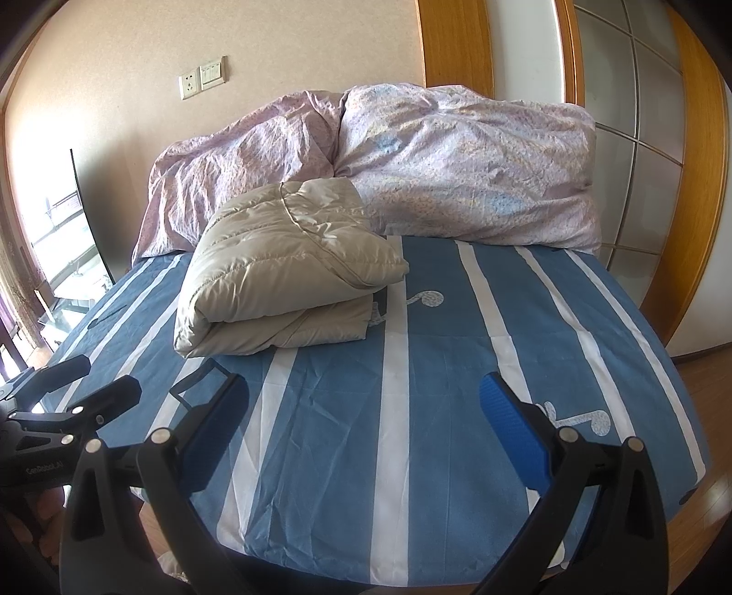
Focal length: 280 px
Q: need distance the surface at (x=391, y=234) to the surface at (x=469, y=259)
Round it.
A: Just about 16 centimeters.
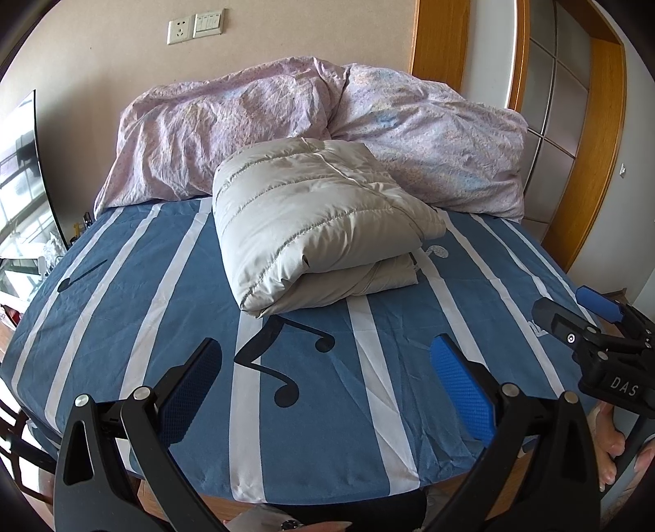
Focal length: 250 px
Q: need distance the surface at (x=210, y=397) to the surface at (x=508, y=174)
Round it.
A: Just about 80 centimeters.
